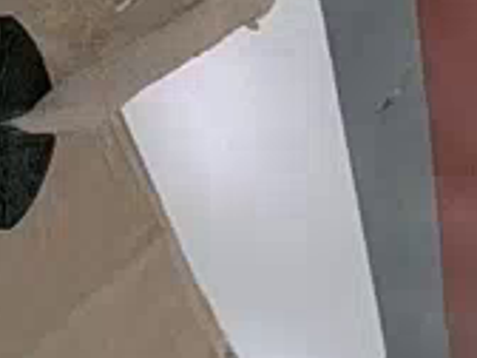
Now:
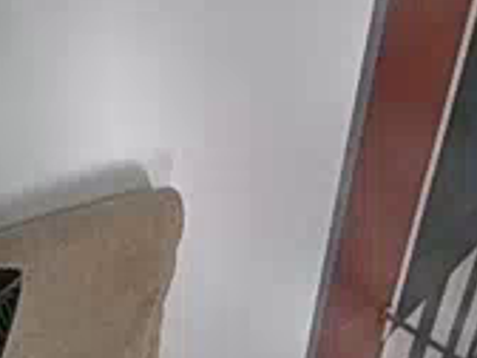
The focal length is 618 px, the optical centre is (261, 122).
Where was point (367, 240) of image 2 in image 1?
[459, 101]
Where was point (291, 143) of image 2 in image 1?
out of view
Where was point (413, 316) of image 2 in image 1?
out of view
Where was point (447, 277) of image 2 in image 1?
out of view
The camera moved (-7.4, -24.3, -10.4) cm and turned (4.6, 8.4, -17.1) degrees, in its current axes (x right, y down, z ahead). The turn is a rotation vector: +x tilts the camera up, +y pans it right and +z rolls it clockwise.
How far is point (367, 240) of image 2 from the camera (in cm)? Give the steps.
Same point in image 1: (459, 101)
Lens distortion: small
With the camera's turn undone = (459, 101) rotated by (-4.6, -8.4, 17.1) degrees = (355, 194)
Shift in y = 194 − 240 = -46 px
Pixels from centre = 194 − 122 = 72 px
Depth = (focal length × move down − pixels from centre × move ahead) / shift = (618 × (-24.3) − 72 × (-10.4)) / (-46) = (-15017.4 − (-748.8)) / (-46) = -14268.6 / (-46) = 310.2 cm
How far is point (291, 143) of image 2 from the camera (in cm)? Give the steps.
Same point in image 1: out of view, so can't triangulate
Depth ≈ 55.5 cm
